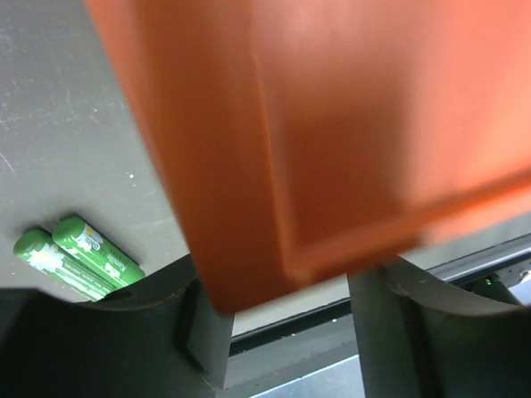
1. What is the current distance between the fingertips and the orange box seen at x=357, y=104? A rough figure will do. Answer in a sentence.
The gap between the jaw tips and the orange box seen at x=357, y=104 is about 10 centimeters.
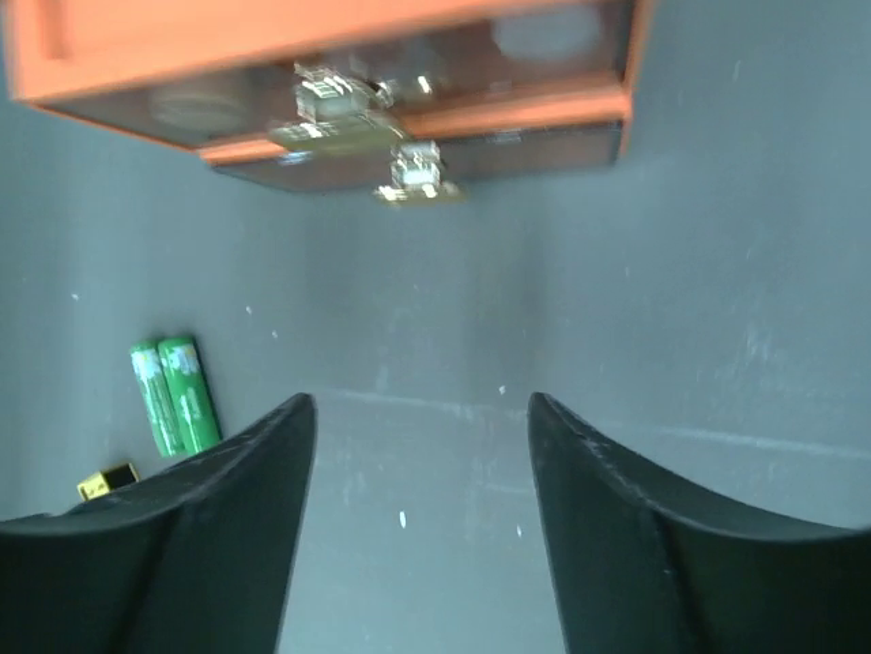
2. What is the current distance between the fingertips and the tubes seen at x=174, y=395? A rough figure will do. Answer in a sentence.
The gap between the jaw tips and the tubes seen at x=174, y=395 is about 21 centimeters.
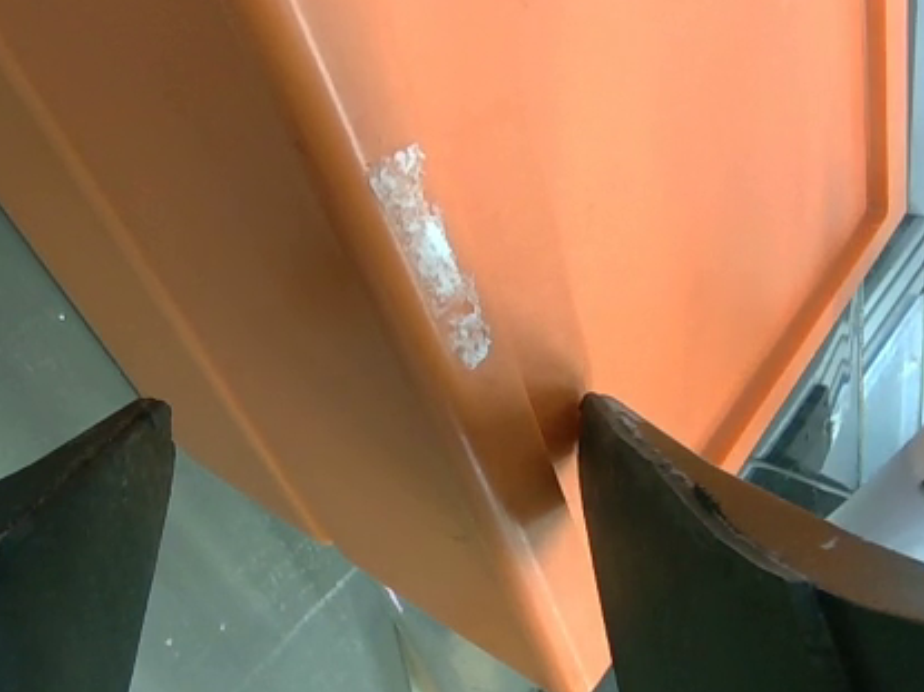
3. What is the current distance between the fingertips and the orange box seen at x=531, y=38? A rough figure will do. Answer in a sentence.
The gap between the jaw tips and the orange box seen at x=531, y=38 is about 7 centimeters.
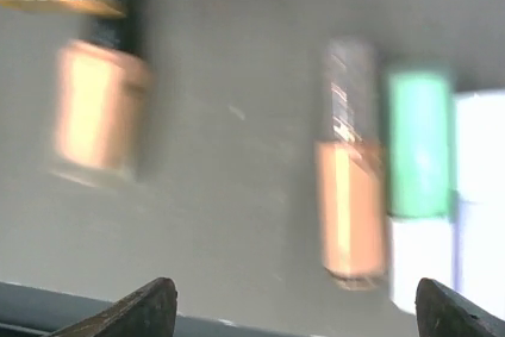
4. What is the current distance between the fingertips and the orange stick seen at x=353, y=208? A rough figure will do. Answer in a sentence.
The gap between the jaw tips and the orange stick seen at x=353, y=208 is about 8 centimeters.
